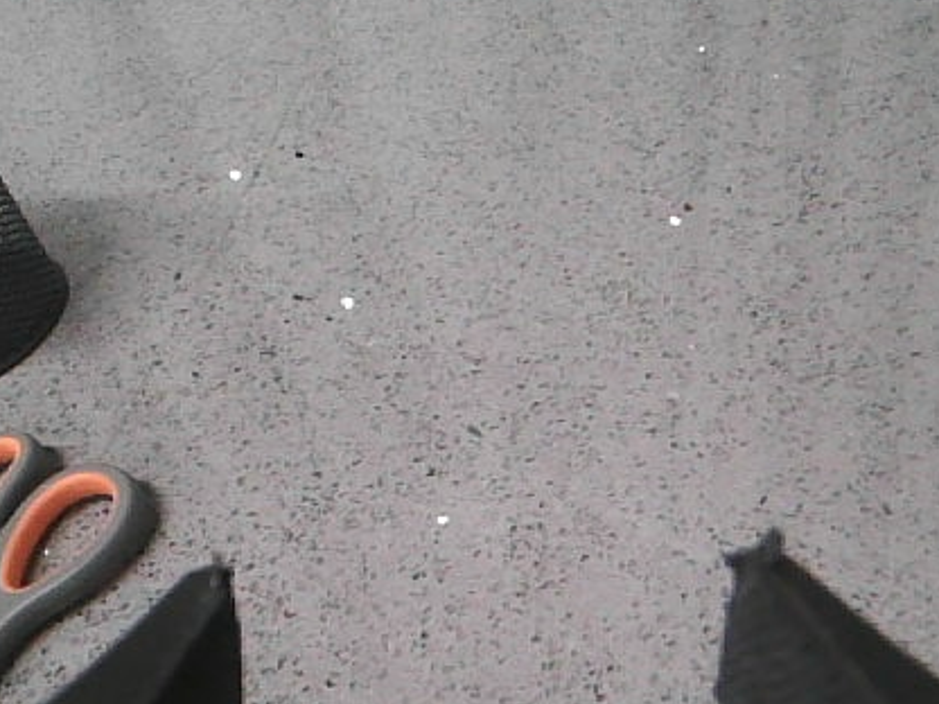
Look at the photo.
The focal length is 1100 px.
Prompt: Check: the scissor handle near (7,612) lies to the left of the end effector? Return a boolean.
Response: true

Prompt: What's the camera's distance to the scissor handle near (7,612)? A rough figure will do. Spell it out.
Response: thirty-one centimetres

